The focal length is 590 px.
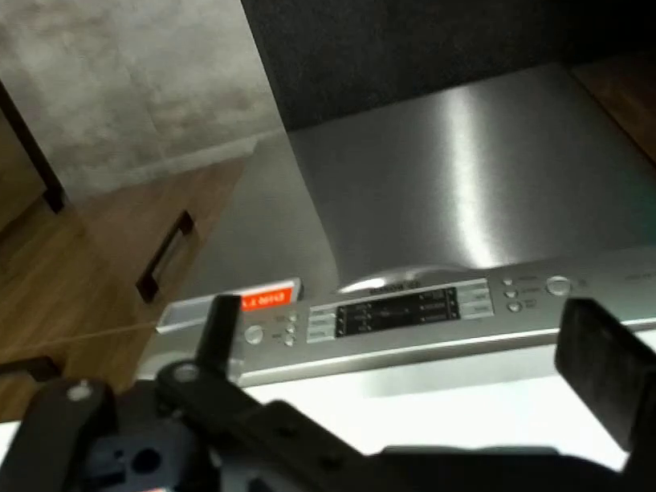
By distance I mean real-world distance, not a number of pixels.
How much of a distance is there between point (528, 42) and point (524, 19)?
43mm

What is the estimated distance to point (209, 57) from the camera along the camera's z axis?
1.264 m

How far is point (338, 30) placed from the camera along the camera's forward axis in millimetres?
1191

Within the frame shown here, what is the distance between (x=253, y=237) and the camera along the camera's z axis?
84.0 centimetres

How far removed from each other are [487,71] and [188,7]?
2.037 feet

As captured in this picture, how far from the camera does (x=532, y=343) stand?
51.2cm

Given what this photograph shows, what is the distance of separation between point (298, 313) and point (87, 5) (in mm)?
968

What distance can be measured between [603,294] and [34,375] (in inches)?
25.97

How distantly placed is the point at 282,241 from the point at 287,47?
0.588 metres

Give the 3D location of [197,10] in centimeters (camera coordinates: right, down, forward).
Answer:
(-27.1, -48.8, 121.3)

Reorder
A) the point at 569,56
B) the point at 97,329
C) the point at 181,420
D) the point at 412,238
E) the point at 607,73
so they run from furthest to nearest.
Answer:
1. the point at 569,56
2. the point at 607,73
3. the point at 97,329
4. the point at 412,238
5. the point at 181,420

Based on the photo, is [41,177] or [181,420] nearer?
[181,420]

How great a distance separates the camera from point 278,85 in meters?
1.272

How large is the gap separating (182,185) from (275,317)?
677 millimetres

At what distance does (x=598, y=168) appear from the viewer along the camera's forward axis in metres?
0.727

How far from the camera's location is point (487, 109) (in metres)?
1.002

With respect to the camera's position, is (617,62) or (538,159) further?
(617,62)

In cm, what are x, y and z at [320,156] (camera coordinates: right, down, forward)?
(-1.4, -16.0, 105.2)

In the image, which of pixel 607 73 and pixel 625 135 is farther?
pixel 607 73

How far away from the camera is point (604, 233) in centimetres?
61.1

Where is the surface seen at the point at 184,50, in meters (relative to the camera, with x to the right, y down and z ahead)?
(-0.311, -0.421, 1.260)

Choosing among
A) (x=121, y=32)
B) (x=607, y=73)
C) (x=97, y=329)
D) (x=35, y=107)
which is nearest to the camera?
(x=97, y=329)

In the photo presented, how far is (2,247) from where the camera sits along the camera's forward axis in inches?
47.25
